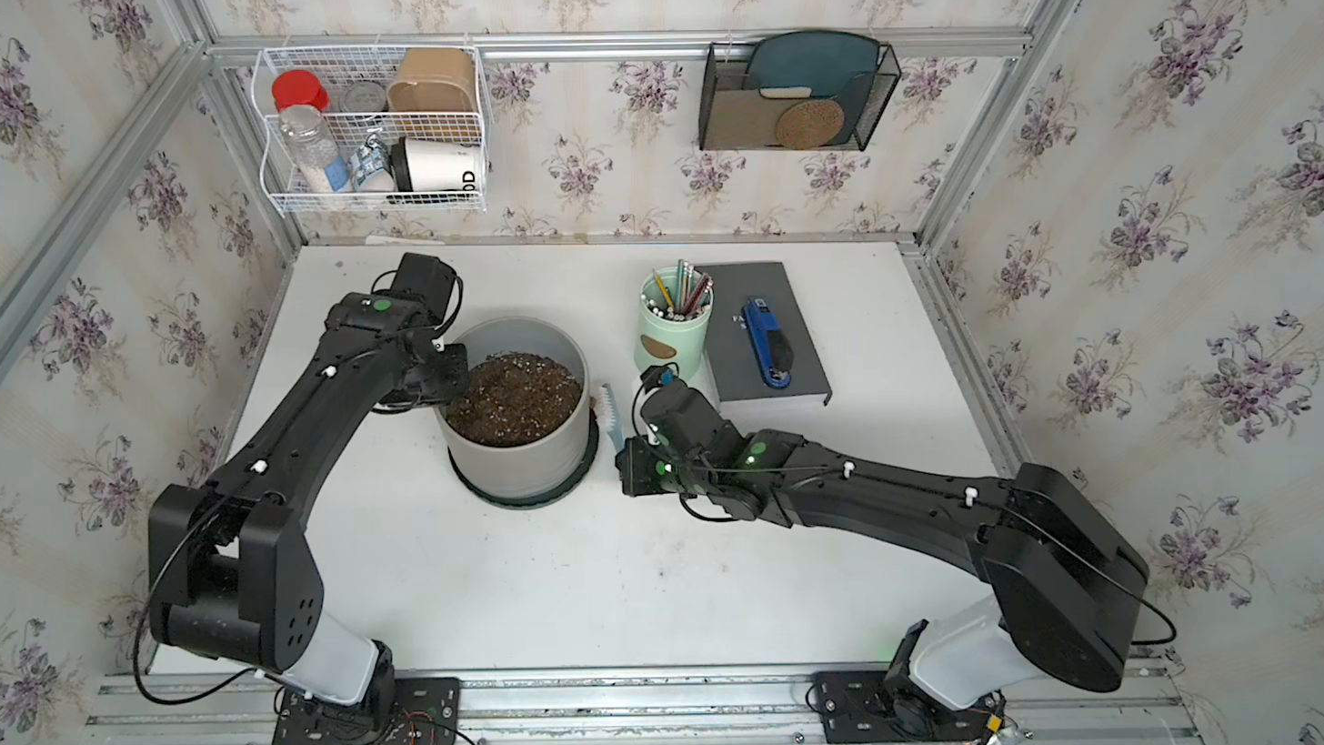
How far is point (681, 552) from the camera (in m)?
0.870
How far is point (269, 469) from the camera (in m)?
0.459
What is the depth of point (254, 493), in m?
0.443
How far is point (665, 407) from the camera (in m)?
0.667
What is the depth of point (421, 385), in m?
0.709
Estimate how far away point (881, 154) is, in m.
1.158
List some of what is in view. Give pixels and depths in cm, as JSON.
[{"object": "white wire basket", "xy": [341, 135], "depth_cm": 95.8}, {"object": "clear plastic bottle", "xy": [309, 143], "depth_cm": 87.2}, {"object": "grey notebook", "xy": [761, 347], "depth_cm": 101.0}, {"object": "white cylindrical speaker", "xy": [416, 166], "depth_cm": 94.2}]
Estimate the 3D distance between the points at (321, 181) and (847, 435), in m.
0.838
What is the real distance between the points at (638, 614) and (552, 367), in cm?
33.5
